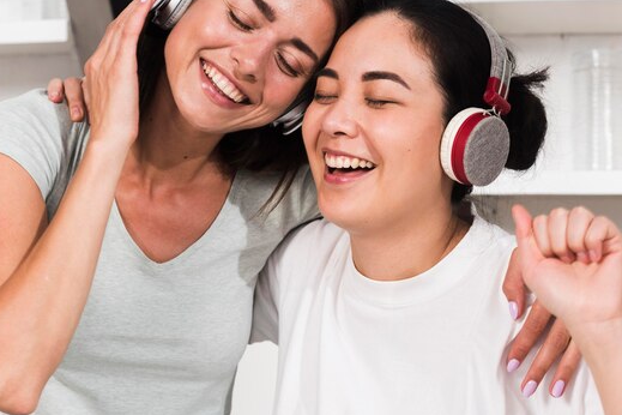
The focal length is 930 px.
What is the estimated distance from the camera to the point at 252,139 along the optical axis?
138cm

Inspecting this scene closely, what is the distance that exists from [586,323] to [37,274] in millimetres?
620

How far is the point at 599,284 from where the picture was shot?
3.04 feet

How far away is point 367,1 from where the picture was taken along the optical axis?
1.29m

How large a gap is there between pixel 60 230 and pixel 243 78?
0.30m

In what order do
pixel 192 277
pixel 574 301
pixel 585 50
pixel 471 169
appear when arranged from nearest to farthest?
pixel 574 301 → pixel 471 169 → pixel 192 277 → pixel 585 50

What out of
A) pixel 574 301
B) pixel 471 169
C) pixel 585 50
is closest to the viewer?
pixel 574 301

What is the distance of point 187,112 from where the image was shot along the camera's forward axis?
1.21 m

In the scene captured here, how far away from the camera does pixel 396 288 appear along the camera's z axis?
1209 mm

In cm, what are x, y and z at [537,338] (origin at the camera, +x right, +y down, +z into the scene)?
(26, 15, 108)

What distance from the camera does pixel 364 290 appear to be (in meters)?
1.24

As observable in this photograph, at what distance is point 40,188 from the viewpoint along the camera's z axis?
1188 mm

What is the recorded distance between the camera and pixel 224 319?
1.36m

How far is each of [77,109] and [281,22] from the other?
30 centimetres

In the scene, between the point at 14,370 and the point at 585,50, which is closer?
the point at 14,370

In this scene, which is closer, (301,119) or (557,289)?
(557,289)

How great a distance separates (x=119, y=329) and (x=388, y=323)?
0.38 metres

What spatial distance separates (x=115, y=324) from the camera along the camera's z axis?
129 centimetres

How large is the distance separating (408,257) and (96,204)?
403 mm

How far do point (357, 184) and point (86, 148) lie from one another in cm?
35

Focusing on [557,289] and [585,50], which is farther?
[585,50]

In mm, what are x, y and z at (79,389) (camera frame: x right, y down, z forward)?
(-326, 256, 1311)

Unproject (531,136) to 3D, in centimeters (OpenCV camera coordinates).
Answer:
(31, -10, 130)
